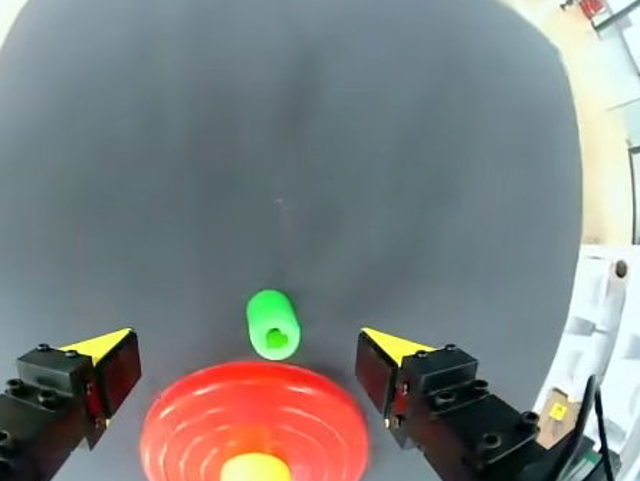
(1) Let me know whether the spot at pixel (301,308) is farther from the camera than 0.3 metres. (Y/N)
Solution: N
(2) Which is closer: the spot at pixel (476,176), the spot at pixel (84,104)?
Solution: the spot at pixel (84,104)
(3) Guess how far the spot at pixel (150,462) is from the lens. Round it.
Solution: 0.15 metres
